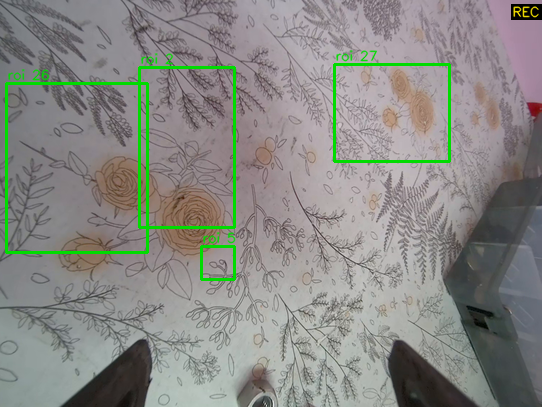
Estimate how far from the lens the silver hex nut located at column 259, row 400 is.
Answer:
approx. 16.3 cm
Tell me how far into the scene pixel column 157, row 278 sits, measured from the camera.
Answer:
approx. 14.2 cm
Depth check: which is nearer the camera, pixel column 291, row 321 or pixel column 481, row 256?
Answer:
pixel column 291, row 321
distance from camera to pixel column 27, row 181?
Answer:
approx. 11.8 cm
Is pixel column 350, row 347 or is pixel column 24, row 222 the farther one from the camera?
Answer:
pixel column 350, row 347
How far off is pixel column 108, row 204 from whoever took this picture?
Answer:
approx. 13.3 cm
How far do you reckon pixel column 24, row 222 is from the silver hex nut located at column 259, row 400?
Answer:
approx. 16.7 cm
